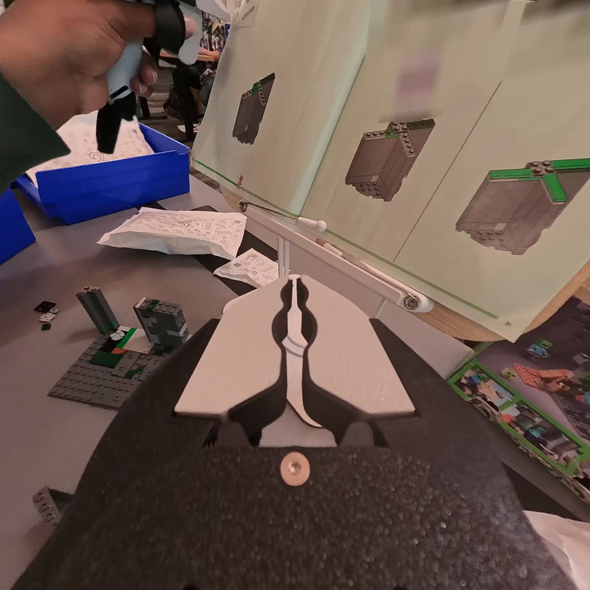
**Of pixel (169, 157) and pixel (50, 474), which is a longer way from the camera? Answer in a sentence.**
Seen from the camera, of pixel (169, 157) and pixel (50, 474) the further one is pixel (169, 157).

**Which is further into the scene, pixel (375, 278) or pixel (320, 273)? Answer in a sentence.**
Between pixel (375, 278) and pixel (320, 273), the object deeper in the scene is pixel (320, 273).

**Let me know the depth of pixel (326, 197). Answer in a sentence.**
From where the picture was taken, pixel (326, 197) is about 22.3 centimeters away.

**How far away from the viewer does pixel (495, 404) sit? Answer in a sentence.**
Pixel (495, 404) lies at roughly 29.7 centimeters from the camera.

